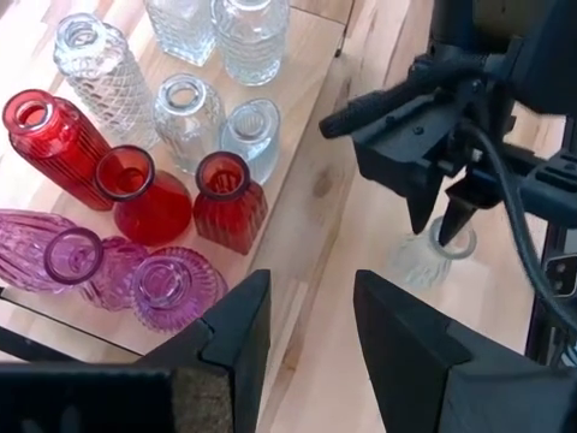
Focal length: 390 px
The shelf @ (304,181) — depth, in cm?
The depth is 43.6 centimetres.
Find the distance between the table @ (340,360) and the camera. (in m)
Looks like 0.383 metres.
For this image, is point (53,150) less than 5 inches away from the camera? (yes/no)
no
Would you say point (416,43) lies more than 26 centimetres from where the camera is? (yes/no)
yes
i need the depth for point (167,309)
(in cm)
About 23.9 centimetres.
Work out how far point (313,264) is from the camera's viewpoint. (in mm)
Somewhere near 410 millimetres.
